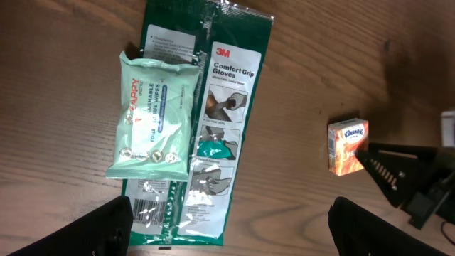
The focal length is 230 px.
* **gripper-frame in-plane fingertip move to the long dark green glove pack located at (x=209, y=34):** 2 cm left and 5 cm up
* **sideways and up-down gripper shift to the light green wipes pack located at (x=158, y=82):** 7 cm left and 1 cm up
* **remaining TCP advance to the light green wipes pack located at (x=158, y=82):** 15 cm
